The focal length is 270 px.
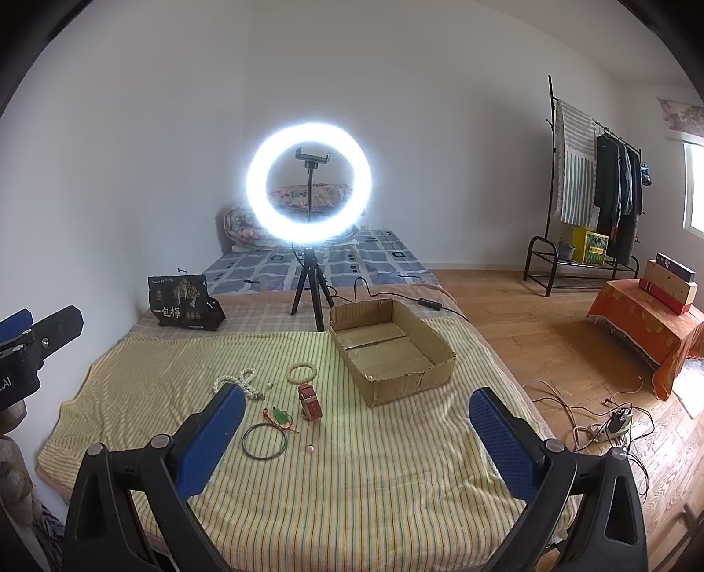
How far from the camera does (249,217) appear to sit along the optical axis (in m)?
1.29

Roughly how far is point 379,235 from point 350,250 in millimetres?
433

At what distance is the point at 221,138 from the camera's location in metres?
1.18

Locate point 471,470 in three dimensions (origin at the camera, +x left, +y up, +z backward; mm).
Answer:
(-162, -227, -299)

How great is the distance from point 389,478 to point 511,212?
2.21 meters

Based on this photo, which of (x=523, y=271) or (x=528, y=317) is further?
(x=523, y=271)

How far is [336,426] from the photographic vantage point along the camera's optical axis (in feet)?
1.27

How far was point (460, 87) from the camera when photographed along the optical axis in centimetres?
137.9

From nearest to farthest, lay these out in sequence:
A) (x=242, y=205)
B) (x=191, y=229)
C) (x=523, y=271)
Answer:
1. (x=191, y=229)
2. (x=242, y=205)
3. (x=523, y=271)

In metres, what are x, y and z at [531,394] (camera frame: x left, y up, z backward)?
(-0.665, -0.330, -0.819)

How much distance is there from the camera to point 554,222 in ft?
5.41

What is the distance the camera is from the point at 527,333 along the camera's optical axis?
1194mm

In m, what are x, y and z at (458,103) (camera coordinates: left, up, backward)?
(-0.754, 1.475, -1.442)

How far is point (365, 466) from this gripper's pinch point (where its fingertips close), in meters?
0.27

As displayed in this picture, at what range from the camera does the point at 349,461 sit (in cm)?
33.1

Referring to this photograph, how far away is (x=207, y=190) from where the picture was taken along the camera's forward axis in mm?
1120

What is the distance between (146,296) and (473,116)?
2.23 metres

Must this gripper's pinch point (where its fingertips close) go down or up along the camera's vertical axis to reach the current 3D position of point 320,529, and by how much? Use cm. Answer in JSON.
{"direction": "down", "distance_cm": 22.8}

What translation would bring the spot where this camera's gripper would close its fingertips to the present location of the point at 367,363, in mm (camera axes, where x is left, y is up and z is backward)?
(-23, -75, -394)

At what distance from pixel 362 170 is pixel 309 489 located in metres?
0.58

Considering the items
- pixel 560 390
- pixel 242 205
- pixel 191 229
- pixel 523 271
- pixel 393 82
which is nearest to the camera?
pixel 560 390

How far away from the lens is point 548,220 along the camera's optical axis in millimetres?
1511

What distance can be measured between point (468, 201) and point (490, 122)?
0.69 m

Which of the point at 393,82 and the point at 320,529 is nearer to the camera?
the point at 320,529

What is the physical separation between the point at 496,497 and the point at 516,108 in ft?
7.97

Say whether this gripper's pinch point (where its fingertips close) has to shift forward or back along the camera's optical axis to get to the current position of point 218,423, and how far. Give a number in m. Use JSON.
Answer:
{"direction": "back", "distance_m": 0.049}

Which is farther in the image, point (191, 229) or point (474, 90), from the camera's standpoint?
point (474, 90)
